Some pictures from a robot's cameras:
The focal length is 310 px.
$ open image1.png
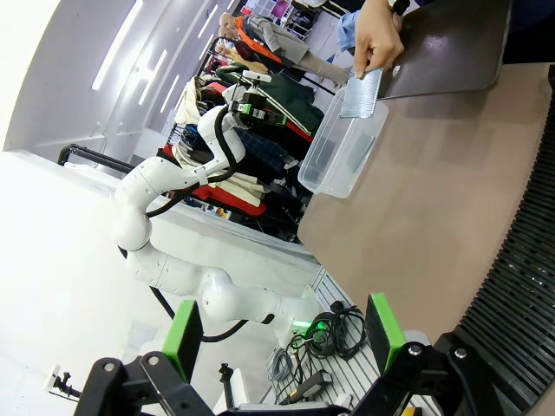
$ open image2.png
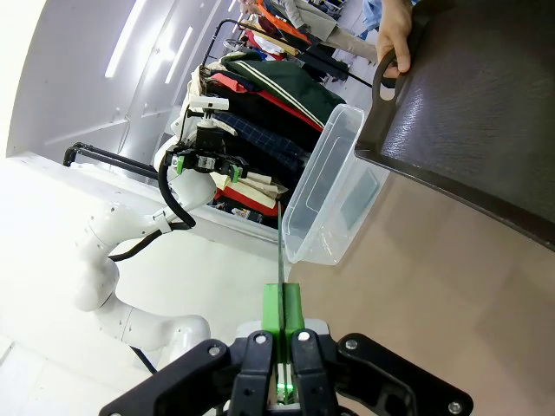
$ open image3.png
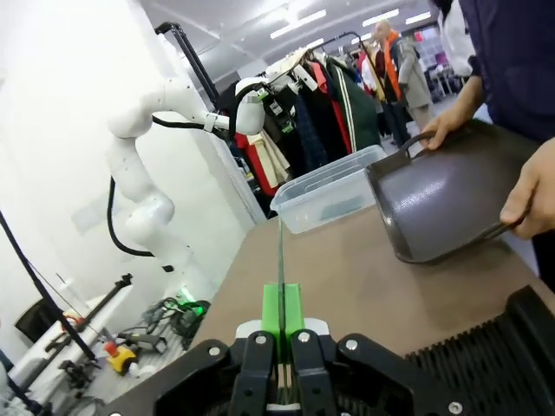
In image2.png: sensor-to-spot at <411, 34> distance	0.39 meters
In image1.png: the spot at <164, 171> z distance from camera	0.84 meters
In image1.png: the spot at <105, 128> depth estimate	3.66 meters
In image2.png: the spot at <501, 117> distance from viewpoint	0.23 meters
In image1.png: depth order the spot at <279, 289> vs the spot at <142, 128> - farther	the spot at <142, 128>
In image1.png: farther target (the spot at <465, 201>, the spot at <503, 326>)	the spot at <465, 201>
